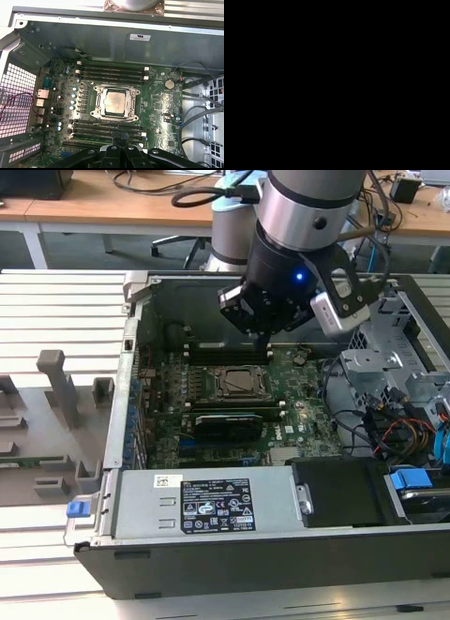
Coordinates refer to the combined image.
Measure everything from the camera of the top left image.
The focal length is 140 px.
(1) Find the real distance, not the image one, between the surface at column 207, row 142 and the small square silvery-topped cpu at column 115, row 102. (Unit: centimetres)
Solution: roughly 21.5 centimetres
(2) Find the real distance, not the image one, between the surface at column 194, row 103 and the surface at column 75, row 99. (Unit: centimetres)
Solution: roughly 27.0 centimetres
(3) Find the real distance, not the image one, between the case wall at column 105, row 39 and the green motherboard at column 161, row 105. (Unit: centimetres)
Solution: roughly 18.3 centimetres
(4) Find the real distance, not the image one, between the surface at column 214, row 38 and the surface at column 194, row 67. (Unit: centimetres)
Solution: roughly 13.8 centimetres
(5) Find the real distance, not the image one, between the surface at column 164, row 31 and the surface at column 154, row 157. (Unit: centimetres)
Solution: roughly 15.1 centimetres
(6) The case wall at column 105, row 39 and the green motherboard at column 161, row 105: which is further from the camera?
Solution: the green motherboard
